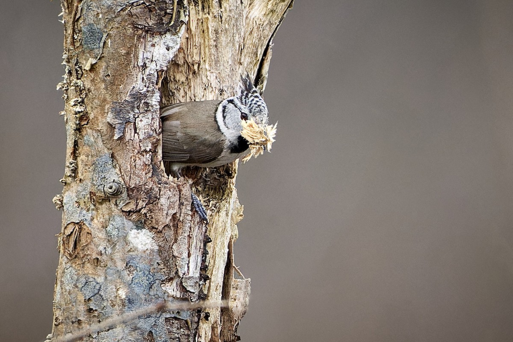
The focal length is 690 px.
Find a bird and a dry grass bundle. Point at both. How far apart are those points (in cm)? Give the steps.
Bird: pixel (210, 131), depth ~ 41.9 cm
Dry grass bundle: pixel (257, 137), depth ~ 41.5 cm
Gap in the image plane ~ 2.9 cm
Depth gap = 41.9 - 41.5 = 0.4 cm
Straight-line distance = sqrt(gap in the image plane**2 + depth gap**2) = sqrt(2.9**2 + 0.4**2) = 2.9 cm
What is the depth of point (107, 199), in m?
0.385
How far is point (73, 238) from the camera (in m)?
0.389
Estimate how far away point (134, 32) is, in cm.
38.7
